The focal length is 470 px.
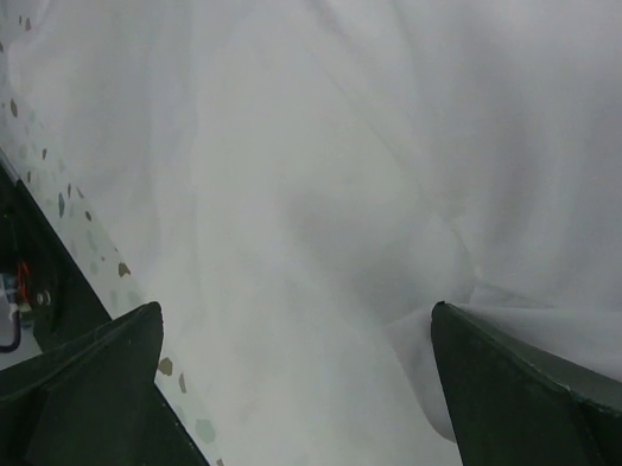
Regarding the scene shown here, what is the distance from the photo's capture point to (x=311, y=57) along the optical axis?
7.42 inches

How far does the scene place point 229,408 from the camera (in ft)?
0.83

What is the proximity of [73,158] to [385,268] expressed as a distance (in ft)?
0.92

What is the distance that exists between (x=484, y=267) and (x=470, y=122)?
4.6 cm

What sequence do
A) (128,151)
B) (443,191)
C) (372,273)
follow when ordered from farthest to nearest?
(128,151) > (372,273) > (443,191)

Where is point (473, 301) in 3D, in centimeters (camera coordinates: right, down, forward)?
(5.3, 2.3, 15.3)

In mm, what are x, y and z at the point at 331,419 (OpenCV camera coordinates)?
(9, 83, 203)

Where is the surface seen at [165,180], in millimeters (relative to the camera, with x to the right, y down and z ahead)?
(-84, -30, 269)

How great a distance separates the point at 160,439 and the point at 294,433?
13.4 cm

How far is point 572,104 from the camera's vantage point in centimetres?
13.0

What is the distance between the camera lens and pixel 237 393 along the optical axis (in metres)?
0.25

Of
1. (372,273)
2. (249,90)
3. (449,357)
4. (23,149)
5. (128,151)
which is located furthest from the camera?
(23,149)

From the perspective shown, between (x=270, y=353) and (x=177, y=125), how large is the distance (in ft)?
0.43

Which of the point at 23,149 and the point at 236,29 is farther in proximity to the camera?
the point at 23,149

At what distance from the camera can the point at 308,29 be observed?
18.8cm

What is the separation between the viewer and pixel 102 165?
321 millimetres

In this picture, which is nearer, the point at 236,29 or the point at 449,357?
the point at 449,357

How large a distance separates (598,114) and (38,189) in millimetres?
426

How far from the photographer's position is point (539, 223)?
5.41 inches

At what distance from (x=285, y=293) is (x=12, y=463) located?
0.15 meters

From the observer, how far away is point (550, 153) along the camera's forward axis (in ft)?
0.44

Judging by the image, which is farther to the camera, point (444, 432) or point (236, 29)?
point (236, 29)

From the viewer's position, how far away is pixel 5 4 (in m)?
0.41
